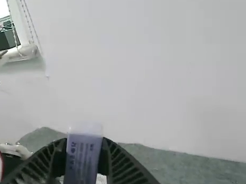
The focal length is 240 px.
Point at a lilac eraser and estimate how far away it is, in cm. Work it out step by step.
Location: (78, 176)
Edge pixels: (65, 171), (96, 174)
Apparent size = √((96 - 65)² + (174 - 171)²) = 31 px
Actual size ≈ 1.6 cm
Distance = focal length · actual size / apparent size = 240 · 1.6 / 31 = 12.4 cm
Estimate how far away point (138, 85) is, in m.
0.558
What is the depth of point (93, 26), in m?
0.556
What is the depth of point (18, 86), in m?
0.813
